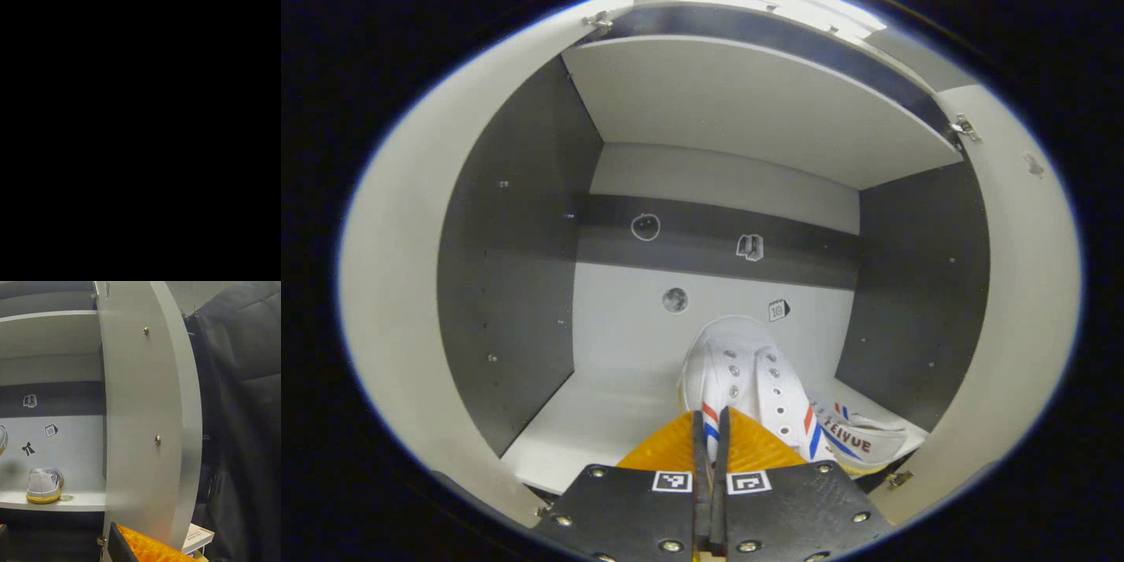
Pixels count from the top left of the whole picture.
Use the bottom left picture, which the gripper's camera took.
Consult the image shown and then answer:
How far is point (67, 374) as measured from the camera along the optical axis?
601mm

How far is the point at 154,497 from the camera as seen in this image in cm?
14.7

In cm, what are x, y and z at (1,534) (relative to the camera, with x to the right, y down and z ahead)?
(-8.7, 8.9, 9.5)

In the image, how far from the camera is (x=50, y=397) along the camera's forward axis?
58.1 centimetres

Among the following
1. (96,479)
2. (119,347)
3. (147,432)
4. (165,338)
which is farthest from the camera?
(96,479)

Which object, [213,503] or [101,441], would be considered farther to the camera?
[213,503]

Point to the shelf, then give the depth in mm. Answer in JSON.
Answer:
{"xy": [6, 499], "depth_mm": 301}

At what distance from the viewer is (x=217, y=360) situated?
1001mm

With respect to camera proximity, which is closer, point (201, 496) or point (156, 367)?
point (156, 367)

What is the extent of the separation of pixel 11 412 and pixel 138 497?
0.54 m

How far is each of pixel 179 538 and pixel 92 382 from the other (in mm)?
583

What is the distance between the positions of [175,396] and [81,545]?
0.50 metres

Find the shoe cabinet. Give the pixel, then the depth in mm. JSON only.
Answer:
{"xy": [25, 336], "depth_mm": 426}

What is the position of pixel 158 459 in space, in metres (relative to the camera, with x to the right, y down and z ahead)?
(0.014, 0.030, 0.146)

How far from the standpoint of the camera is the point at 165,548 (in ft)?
0.34

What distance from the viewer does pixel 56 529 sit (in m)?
0.48

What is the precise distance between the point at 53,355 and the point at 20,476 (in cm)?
45.3

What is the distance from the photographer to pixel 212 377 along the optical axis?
1071 mm

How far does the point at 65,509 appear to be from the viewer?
0.32 metres
